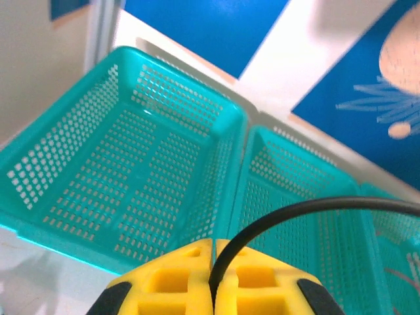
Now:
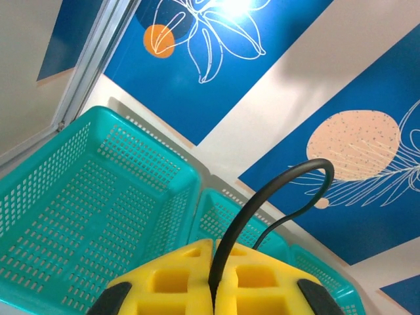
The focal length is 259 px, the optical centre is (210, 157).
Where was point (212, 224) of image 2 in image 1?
[265, 166]
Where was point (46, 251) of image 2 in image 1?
[93, 202]
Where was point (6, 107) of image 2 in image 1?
[25, 55]
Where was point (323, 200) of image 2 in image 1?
[403, 127]
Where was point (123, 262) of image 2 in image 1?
[171, 211]
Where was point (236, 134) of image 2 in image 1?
[284, 57]
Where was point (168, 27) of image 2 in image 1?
out of view
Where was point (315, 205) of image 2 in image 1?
[392, 136]
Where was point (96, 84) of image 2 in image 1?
[119, 22]
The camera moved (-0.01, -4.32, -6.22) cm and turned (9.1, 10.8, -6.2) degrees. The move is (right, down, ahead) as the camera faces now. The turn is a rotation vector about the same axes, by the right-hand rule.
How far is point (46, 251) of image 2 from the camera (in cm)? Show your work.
Same point in image 1: (93, 202)
Lens distortion: small
Without the rotation = (93, 202) rotated by (-9.1, -10.8, 6.2) degrees = (14, 236)
Disparity in x = 14 − 46 = -32 px
Pixels from centre = 14 − 210 = -196 px
Depth = (focal length × move right − pixels from centre × move ahead) ÷ disparity = (259 × (-0.01) − (-196) × (-6.22)) ÷ (-32) = (-2.59 − 1219.12) ÷ (-32) = -1221.71 ÷ (-32) = 38.2 cm
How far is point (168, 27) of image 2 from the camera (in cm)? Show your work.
Same point in image 1: out of view, so can't triangulate
Depth by eye ≈ 46.7 cm
